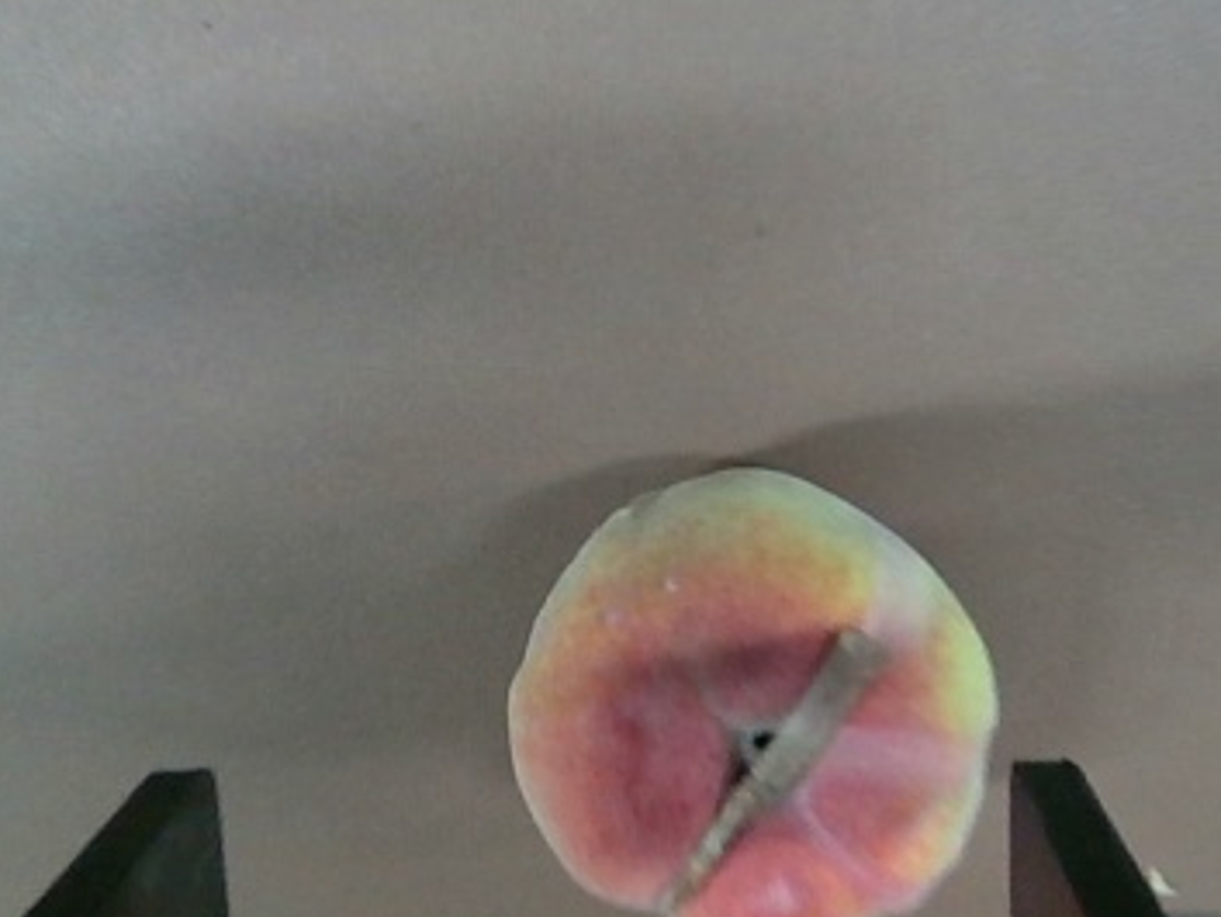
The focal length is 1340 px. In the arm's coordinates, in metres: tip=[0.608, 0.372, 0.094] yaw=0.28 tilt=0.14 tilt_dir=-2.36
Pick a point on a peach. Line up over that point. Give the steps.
Peach: at (755, 697)
Spot straight below the gripper: (666, 650)
Offset right in the picture ≈ 0.014 m
Offset up in the picture ≈ -0.007 m
Picture right, in the arm's axes = (cos(yaw), sin(yaw)) = (cos(0.28), sin(0.28)) = (0.961, 0.276)
Picture up, in the arm's axes = (-sin(yaw), cos(yaw)) = (-0.276, 0.961)
Move = offset right × picture right + offset up × picture up = 0.014 × (0.961, 0.276) + (-0.007) × (-0.276, 0.961) = (0.015, -0.003) m
New position = tip + move = (0.608, 0.372) + (0.015, -0.003) = (0.623, 0.369) m
Distance to move = √(0.015² + (-0.003)²) = 0.015 m
Lined up before moving (within 0.02 m)? 0.015 < 0.02, so yes
